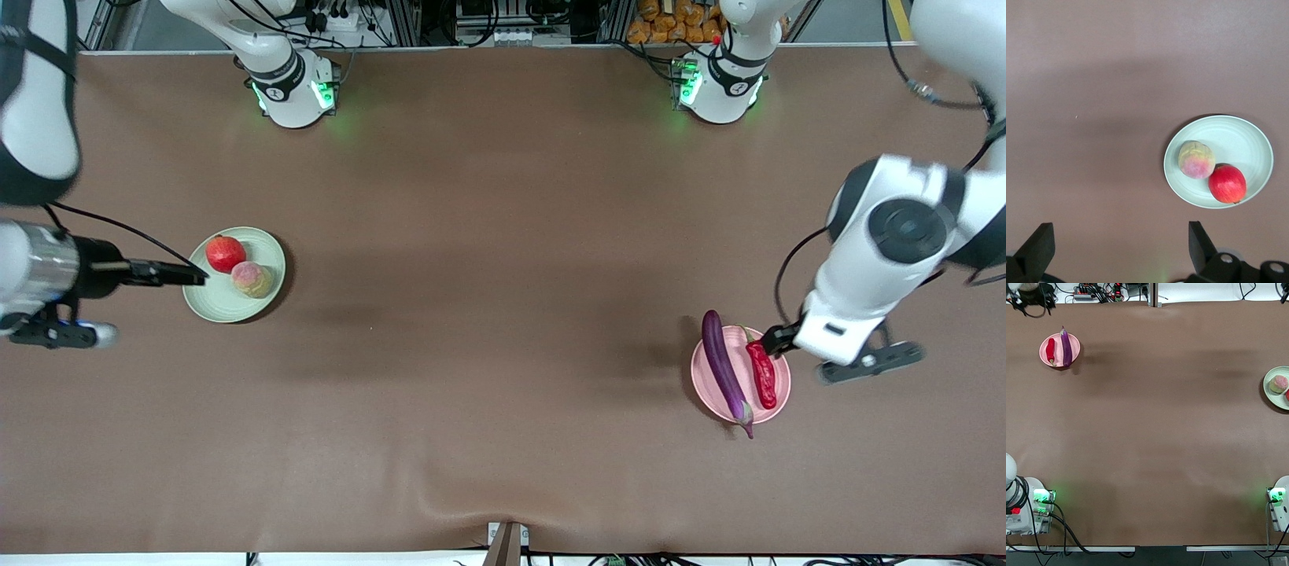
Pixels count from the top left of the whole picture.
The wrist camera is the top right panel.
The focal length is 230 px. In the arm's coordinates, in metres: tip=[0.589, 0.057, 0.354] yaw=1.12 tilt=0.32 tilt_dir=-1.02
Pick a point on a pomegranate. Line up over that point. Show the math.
Pomegranate: pixel (1227, 183)
Spot straight below the gripper: (1159, 108)
Offset right in the picture ≈ 0.146 m
Offset up in the picture ≈ -0.136 m
Picture right, in the arm's axes = (cos(yaw), sin(yaw)) = (cos(1.12), sin(1.12)) = (0.436, 0.900)
Picture up, in the arm's axes = (-sin(yaw), cos(yaw)) = (-0.900, 0.436)
Move = offset right × picture right + offset up × picture up = 0.146 × (0.436, 0.900) + (-0.136) × (-0.900, 0.436) = (0.186, 0.072) m
Target = tip + move = (0.589, 0.057) + (0.186, 0.072) = (0.775, 0.129) m
Distance to move = √(0.186² + 0.072²) = 0.199 m
Lined up already (within 0.02 m)? 0.199 ≥ 0.02, so no
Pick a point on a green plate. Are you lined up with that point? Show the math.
Green plate: pixel (1241, 144)
Spot straight below the gripper: (1159, 108)
Offset right in the picture ≈ 0.178 m
Offset up in the picture ≈ -0.073 m
Picture right, in the arm's axes = (cos(yaw), sin(yaw)) = (cos(1.12), sin(1.12)) = (0.436, 0.900)
Picture up, in the arm's axes = (-sin(yaw), cos(yaw)) = (-0.900, 0.436)
Move = offset right × picture right + offset up × picture up = 0.178 × (0.436, 0.900) + (-0.073) × (-0.900, 0.436) = (0.143, 0.128) m
Target = tip + move = (0.589, 0.057) + (0.143, 0.128) = (0.732, 0.185) m
Distance to move = √(0.143² + 0.128²) = 0.192 m
Lined up (within 0.02 m)? 0.192 ≥ 0.02, so no
